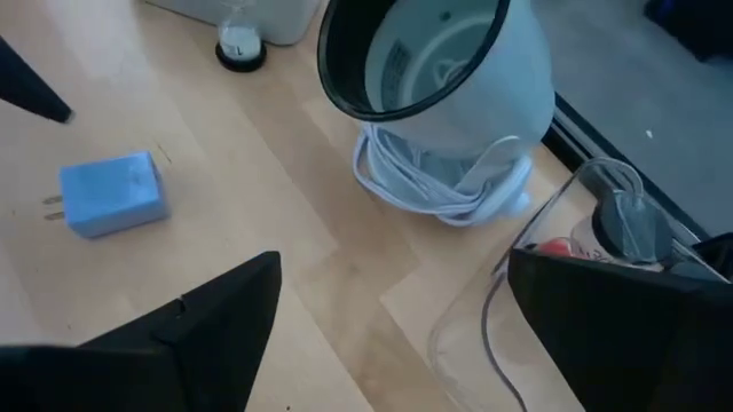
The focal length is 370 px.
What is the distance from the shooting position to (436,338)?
275 millimetres

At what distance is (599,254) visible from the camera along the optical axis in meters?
0.228

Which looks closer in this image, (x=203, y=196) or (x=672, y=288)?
(x=672, y=288)

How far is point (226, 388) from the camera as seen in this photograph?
0.075 metres

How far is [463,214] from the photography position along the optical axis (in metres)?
0.292

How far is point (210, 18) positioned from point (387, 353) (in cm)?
34.5

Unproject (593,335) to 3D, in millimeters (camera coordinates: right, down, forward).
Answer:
(46, 26, 74)

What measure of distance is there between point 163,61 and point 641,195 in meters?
0.391

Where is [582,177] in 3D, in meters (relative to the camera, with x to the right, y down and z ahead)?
(0.215, -0.027, 0.367)

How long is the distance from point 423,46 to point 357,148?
99 millimetres

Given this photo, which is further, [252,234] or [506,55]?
[252,234]

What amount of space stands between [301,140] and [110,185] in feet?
0.481

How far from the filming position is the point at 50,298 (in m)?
0.237

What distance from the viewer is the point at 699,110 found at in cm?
189.7

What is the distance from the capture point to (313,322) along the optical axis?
0.263 m

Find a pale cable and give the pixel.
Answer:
[441,188]

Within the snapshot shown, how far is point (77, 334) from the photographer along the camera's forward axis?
231 millimetres

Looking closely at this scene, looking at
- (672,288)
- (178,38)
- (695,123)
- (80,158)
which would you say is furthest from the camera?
(695,123)
